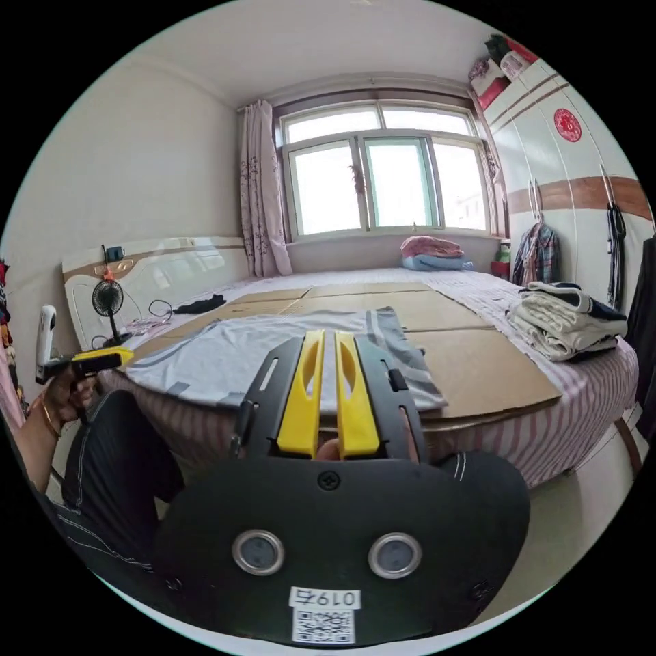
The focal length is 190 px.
<question>what is distance of point column 328, row 188 to the camera
Use meters. No need to be exact. Use a full sentence.</question>
<answer>In camera coordinates, point column 328, row 188 has a depth of 3.3m.</answer>
<question>what's the real distance point column 237, row 234 to point column 328, row 188
Use meters. No need to be exact. Use a full sentence.</question>
<answer>The distance from point column 237, row 234 to point column 328, row 188 is 2.1m.</answer>
<question>How far off is point column 440, row 250 from whoever took this picture, in meters? No need to be exact. Tell me briefly.</question>
<answer>Point column 440, row 250 appears at a camera distance of 2.4m.</answer>
<question>Point column 378, row 298 or point column 176, row 446: which one is farther away from the camera? Use a full sentence.</question>
<answer>Between point column 378, row 298 and point column 176, row 446, the greater distance from the camera belongs to point column 378, row 298.</answer>
<question>Work out how far point column 231, row 205 is from the camera's viewpoint. Use meters. No need to be exact. Use a full sentence.</question>
<answer>Seen from the camera, point column 231, row 205 lies at a depth of 3.0m.</answer>
<question>From where this photo was taken, how far away is point column 237, row 234, in meters? No need to be exact. Use a full sentence.</question>
<answer>Along the camera's viewing axis, point column 237, row 234 is 3.2m out.</answer>
